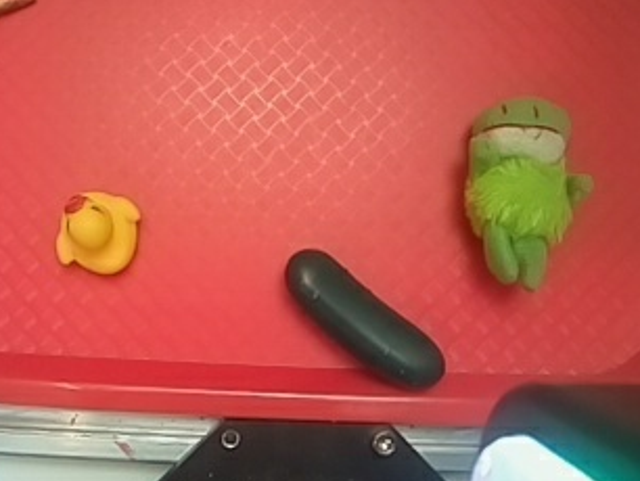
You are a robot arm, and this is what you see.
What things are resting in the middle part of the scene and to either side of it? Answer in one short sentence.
There is a yellow rubber duck, a dark, rounded, elongated object and a fuzzy green toy on a red tray.
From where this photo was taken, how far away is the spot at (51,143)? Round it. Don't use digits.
Twenty-eight centimetres.
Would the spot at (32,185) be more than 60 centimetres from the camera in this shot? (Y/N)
N.
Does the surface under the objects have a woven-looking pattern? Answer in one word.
Yes
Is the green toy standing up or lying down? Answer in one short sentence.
The green toy is lying down.
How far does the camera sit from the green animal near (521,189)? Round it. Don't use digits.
Twenty-eight centimetres.
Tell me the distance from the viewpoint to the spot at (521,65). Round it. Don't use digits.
Thirty-two centimetres.
